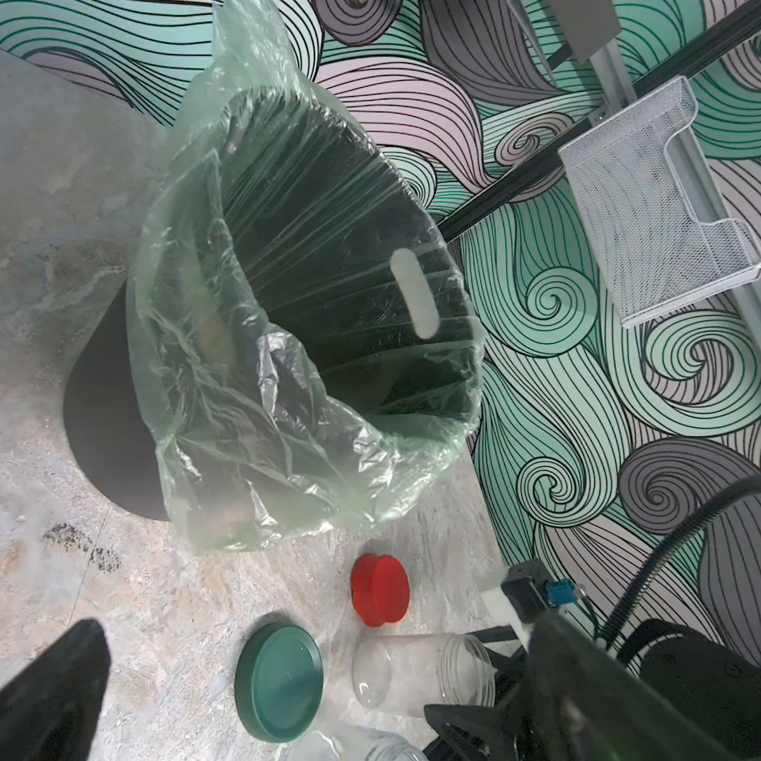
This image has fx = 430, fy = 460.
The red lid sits 15.7 in from the gripper's fingertips.
